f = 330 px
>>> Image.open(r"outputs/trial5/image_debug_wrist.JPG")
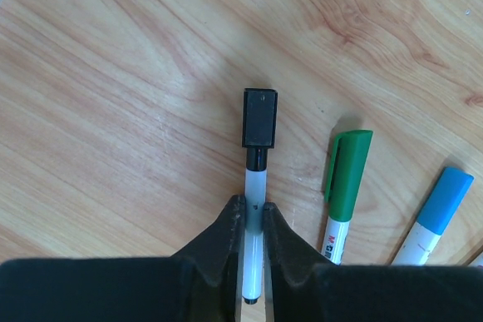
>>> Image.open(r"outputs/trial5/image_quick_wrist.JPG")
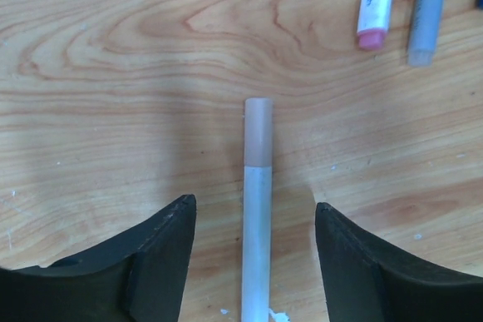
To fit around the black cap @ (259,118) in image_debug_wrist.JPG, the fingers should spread 1.2 centimetres.
